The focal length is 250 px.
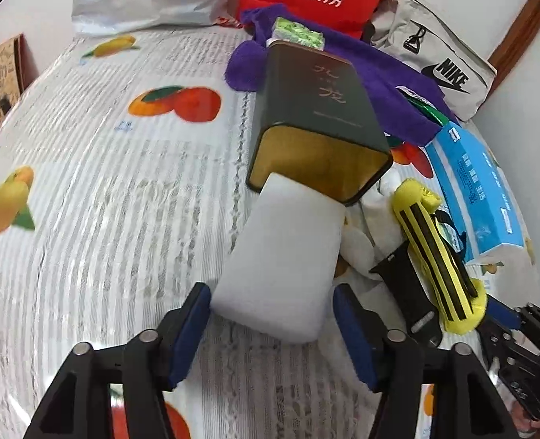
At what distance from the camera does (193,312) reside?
88mm

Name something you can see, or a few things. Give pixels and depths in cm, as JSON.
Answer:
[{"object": "fruit-print tablecloth", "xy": [97, 196], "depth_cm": 13.1}, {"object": "white sponge block", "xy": [287, 251], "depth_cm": 11.3}, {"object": "dark green tin", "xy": [316, 116], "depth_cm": 11.9}]

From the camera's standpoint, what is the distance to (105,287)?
0.358ft

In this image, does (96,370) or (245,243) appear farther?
(245,243)

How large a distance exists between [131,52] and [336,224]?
1.000ft

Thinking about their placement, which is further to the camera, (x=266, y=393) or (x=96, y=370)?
(x=266, y=393)

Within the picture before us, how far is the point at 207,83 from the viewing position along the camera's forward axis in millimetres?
206

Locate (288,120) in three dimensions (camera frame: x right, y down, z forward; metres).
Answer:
(0.009, -0.049, 0.113)

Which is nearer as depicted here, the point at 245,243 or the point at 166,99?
the point at 245,243

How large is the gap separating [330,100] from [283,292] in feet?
0.362

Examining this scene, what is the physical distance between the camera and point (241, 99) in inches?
8.07

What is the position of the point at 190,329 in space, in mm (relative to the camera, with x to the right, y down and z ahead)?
(-30, 41, 81)

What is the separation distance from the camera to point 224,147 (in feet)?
0.570

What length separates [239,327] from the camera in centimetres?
12.0

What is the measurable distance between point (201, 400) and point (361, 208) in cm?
16.6

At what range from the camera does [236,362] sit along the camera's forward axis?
111mm

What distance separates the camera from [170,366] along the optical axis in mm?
61

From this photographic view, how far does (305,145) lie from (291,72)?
5.9 cm
